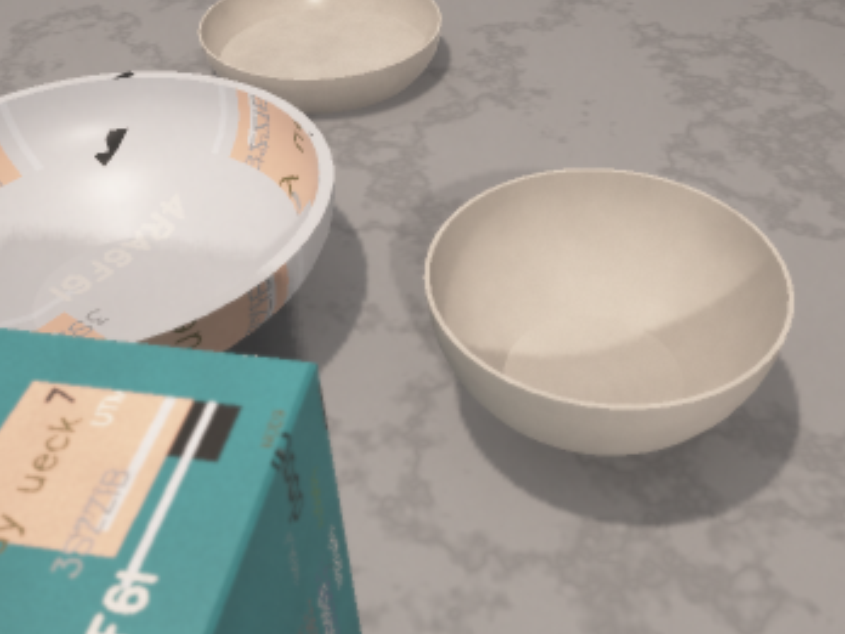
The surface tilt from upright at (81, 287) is 90°.
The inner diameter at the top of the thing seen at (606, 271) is 108 millimeters.
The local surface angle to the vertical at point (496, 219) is 11°.
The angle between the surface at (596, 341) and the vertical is 90°.
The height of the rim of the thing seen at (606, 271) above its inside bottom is 47 millimeters.
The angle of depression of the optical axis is 43°.
